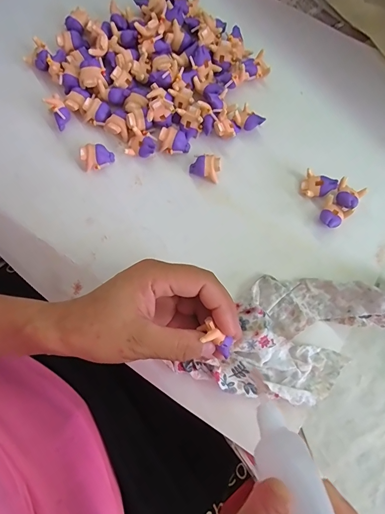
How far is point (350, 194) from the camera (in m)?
0.304
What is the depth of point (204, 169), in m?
0.313
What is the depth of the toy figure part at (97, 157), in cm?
32.3
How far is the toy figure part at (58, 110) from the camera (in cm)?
32.2
